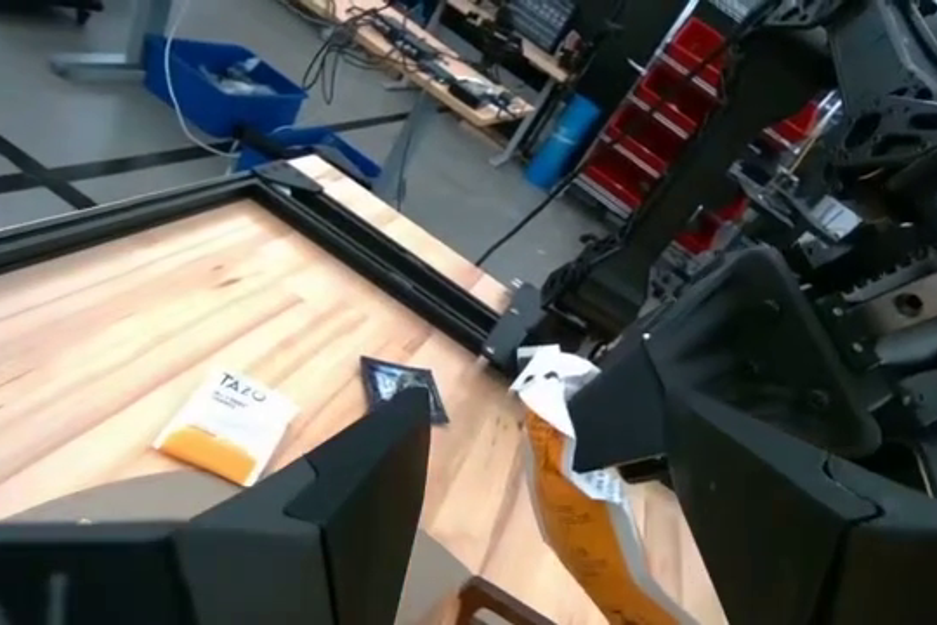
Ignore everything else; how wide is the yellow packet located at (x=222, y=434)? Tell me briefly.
About 6.7 cm, judging by the image.

